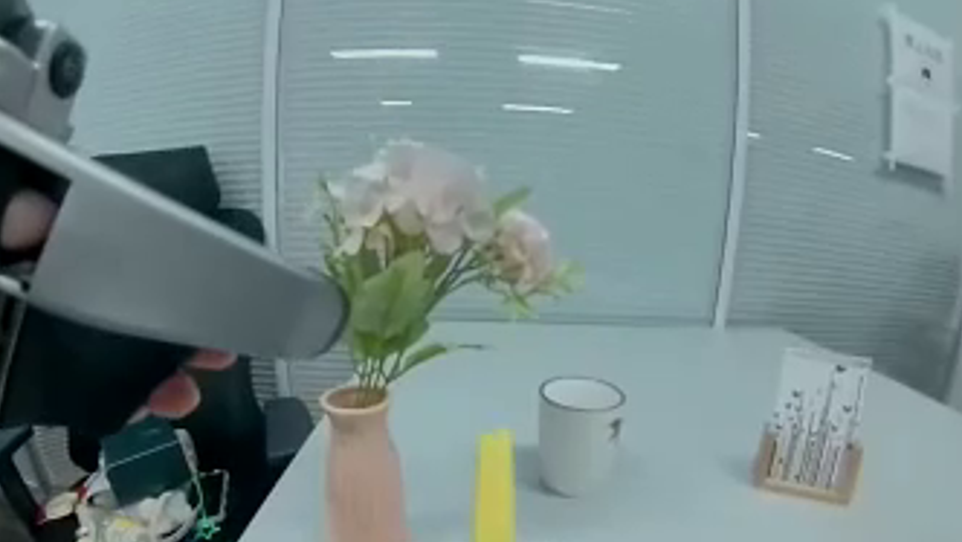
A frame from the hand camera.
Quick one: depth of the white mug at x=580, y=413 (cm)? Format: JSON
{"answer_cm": 35.8}
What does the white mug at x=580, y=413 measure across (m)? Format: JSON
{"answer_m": 0.069}
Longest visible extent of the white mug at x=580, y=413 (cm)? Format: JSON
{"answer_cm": 11.1}
